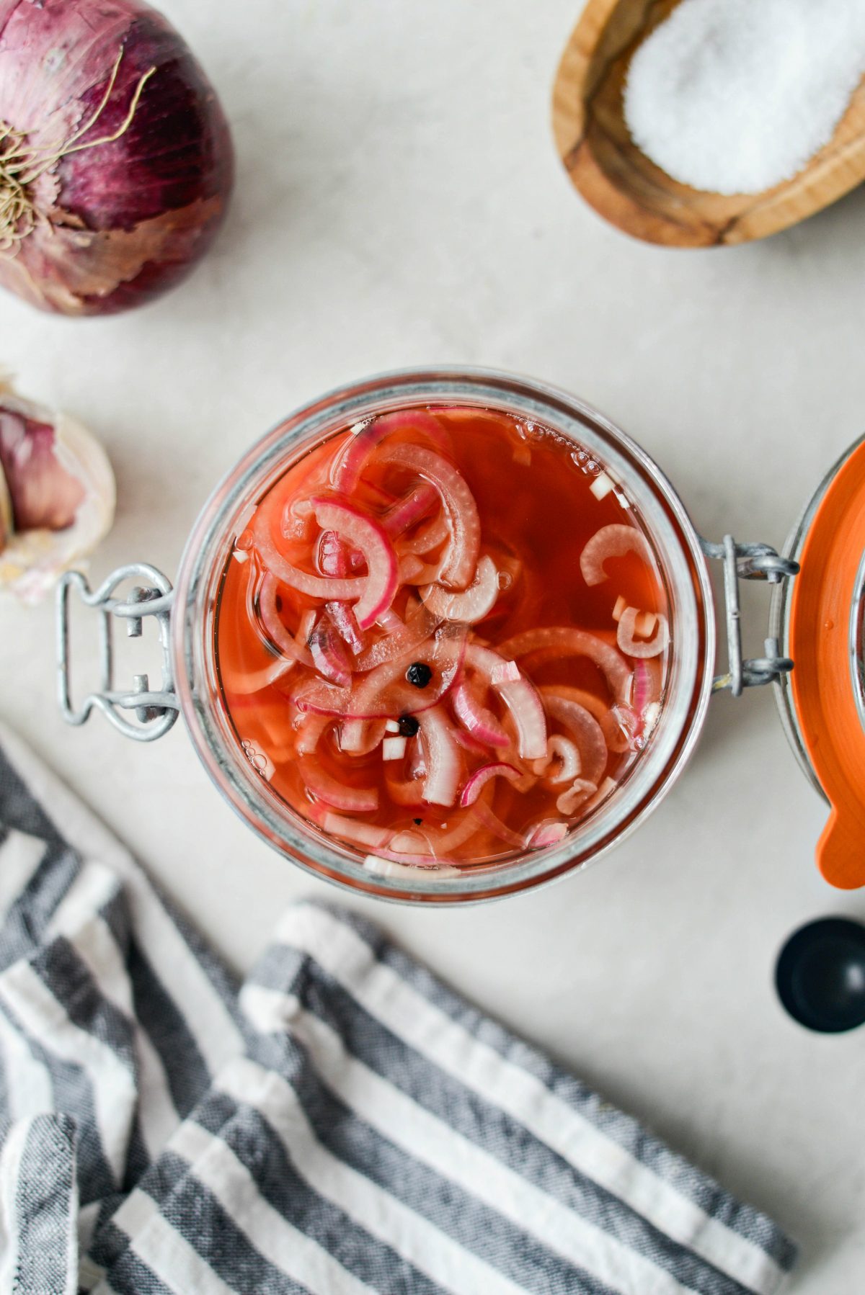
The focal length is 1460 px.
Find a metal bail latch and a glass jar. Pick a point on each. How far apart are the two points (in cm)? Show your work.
Metal bail latch: at (132, 615), depth ≈ 28.3 cm
Glass jar: at (251, 768), depth ≈ 28.6 cm
Offset in the image plane ≈ 3.8 cm
Depth offset = 28.6 - 28.3 = 0.3 cm
Straight-line distance = √(offset in the image plane² + depth offset²) = √(3.8² + 0.3²) = 3.8 cm
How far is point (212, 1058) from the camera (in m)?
0.36
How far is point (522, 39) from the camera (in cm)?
33.6
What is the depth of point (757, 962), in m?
0.34
